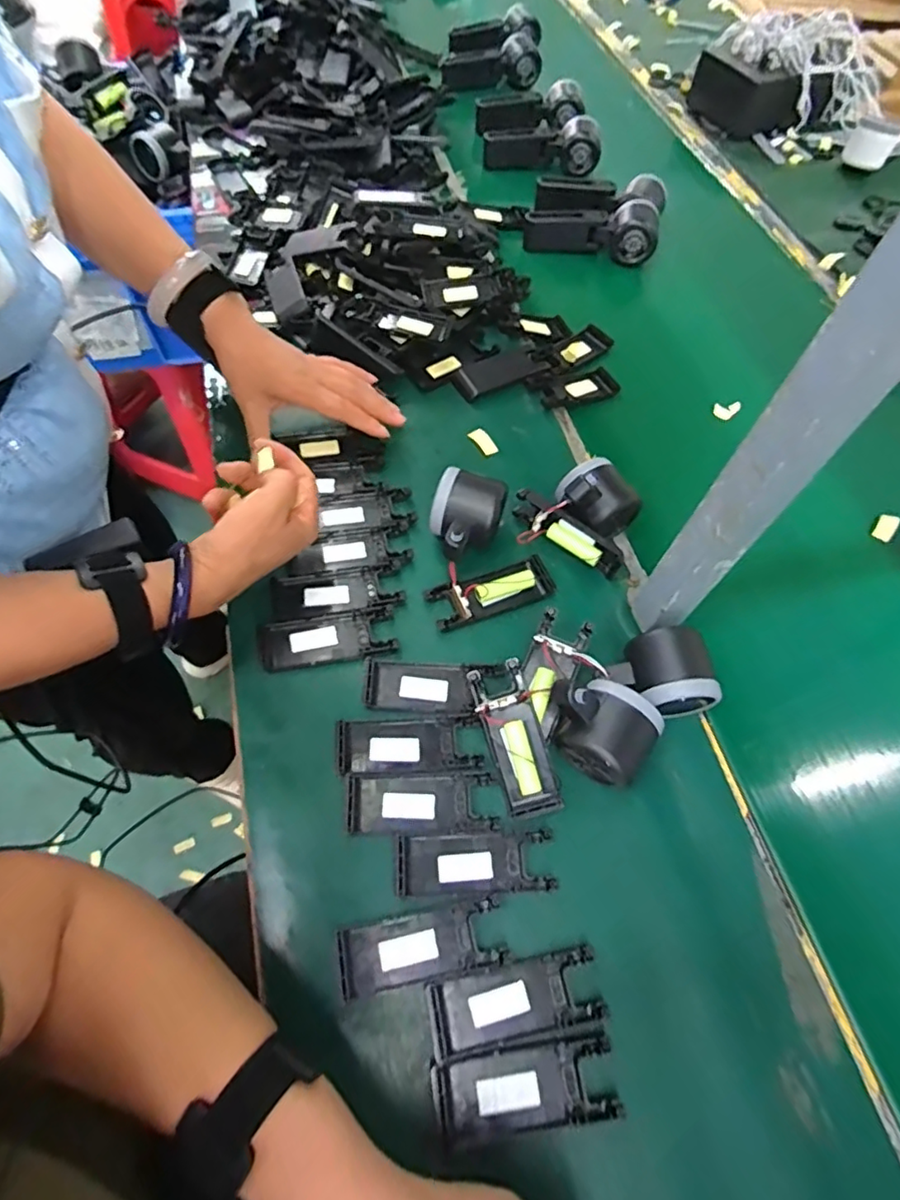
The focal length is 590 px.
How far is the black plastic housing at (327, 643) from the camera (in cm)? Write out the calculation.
Edge pixels: (261, 661), (396, 639)
Physical size ≈ 10.5 cm
Size in the image = √((396 − 261)² + (661 − 639)²) = 137 px
Depth = focal length × physical size / size in the image = 590 × 10.5 / 137 = 45.2 cm
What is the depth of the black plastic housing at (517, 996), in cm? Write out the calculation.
Edge pixels: (433, 1045), (602, 1000)
Physical size ≈ 10.4 cm
Size in the image = √((602 − 433)² + (1045 − 1000)²) = 175 px
Depth = focal length × physical size / size in the image = 590 × 10.4 / 175 = 35.1 cm
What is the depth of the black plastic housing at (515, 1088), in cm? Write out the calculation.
Edge pixels: (440, 1126), (616, 1094)
Physical size ≈ 10.1 cm
Size in the image = √((616 − 440)² + (1126 − 1094)²) = 179 px
Depth = focal length × physical size / size in the image = 590 × 10.1 / 179 = 33.3 cm
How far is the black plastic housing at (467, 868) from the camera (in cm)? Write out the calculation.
Edge pixels: (396, 887), (553, 877)
Physical size ≈ 10.3 cm
Size in the image = √((553 − 396)² + (887 − 877)²) = 157 px
Depth = focal length × physical size / size in the image = 590 × 10.3 / 157 = 38.7 cm
